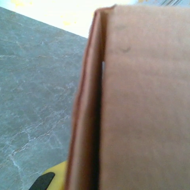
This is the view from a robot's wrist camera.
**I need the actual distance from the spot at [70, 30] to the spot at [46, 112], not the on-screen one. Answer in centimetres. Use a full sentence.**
Measured in 3D, the distance from the spot at [70, 30] to the spot at [46, 112] is 33.7cm.

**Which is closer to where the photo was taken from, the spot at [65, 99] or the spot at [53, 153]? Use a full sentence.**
Weighing the spot at [65, 99] against the spot at [53, 153] for camera distance, the nearer is the spot at [53, 153].

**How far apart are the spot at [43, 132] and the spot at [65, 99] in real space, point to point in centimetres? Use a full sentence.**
The distance separating the spot at [43, 132] and the spot at [65, 99] is roughly 8.8cm.

